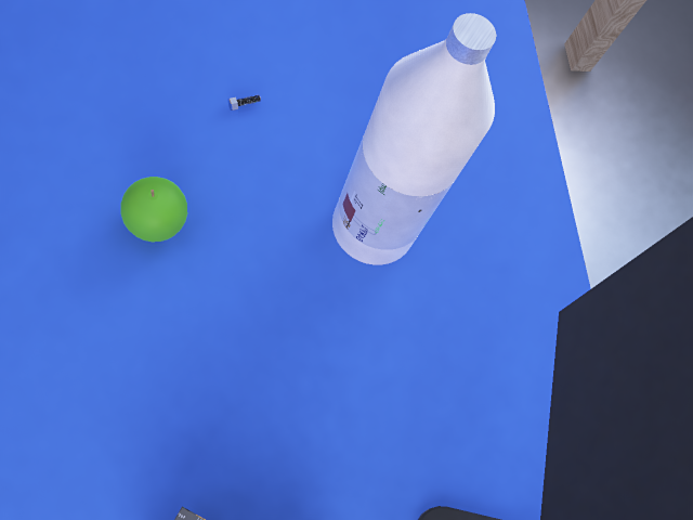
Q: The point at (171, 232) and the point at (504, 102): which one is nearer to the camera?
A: point at (171, 232)
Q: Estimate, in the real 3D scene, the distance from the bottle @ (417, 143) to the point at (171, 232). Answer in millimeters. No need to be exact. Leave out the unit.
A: 269
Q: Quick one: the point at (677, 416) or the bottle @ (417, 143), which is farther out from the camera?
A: bottle @ (417, 143)
